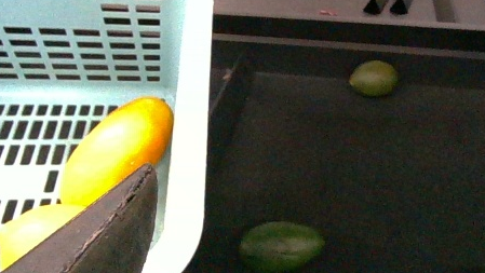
How far forward of the tool tip is the mango located at (113, 144), along the tool axis? In cm, please. Roughly is fine. Number only.
Answer: 20
Quick one: is the mango located at (113, 144) leftward of the tool tip? True or false?
Answer: true
What's the remaining forward stroke to the basket located at (186, 38)? In cm, please. Roughly is fine. Number only.
Answer: 18
How far left/right must the TCP travel to sit in line with the basket located at (186, 38)? In cm, please. Roughly is fine.
Answer: 8 left
